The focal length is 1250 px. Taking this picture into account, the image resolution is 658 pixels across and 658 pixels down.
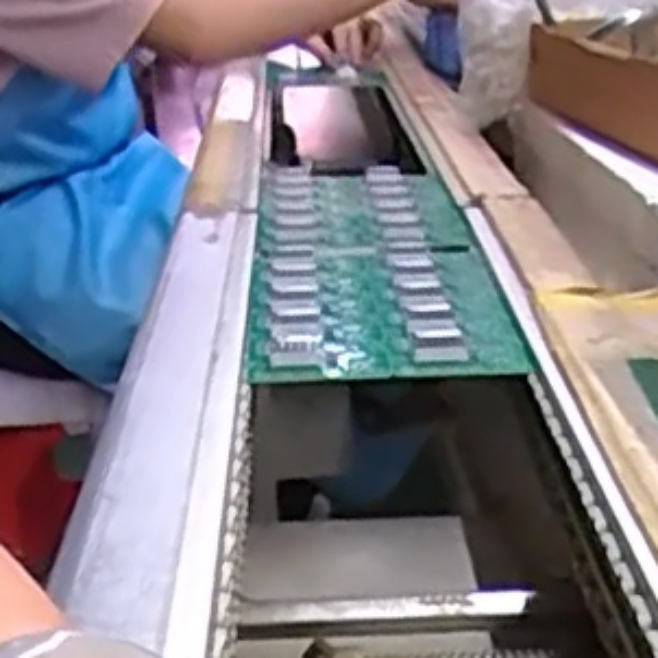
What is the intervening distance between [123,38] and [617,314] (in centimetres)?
81.4

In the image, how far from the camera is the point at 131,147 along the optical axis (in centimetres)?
157.6

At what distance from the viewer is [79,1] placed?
4.211 ft

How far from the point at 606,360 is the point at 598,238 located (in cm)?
22.8

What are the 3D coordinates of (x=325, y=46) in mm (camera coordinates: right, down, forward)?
(-3, -340, 1541)

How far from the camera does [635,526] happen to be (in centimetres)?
39.2

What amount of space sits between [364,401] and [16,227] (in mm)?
472

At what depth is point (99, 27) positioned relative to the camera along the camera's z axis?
1280 millimetres

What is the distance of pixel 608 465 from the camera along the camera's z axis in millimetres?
431

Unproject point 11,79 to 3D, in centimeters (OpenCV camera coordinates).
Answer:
(-33.1, -26.0, 134.2)

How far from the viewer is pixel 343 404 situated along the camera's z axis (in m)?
1.186

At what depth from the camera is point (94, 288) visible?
1.350 meters

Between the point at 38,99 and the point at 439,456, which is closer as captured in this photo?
the point at 439,456

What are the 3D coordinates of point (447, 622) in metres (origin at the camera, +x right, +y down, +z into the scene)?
(0.047, 0.116, 0.489)

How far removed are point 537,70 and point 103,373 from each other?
600 millimetres

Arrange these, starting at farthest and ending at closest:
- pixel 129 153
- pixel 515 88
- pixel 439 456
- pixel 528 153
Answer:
pixel 129 153 > pixel 439 456 > pixel 515 88 > pixel 528 153

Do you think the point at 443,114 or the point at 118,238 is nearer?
the point at 443,114

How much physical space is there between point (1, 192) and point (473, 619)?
1.047m

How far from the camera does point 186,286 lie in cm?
63.2

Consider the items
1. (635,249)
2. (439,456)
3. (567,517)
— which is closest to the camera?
(567,517)

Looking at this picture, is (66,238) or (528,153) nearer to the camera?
(528,153)

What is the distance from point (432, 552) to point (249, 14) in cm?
107.5

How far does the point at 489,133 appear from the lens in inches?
40.85
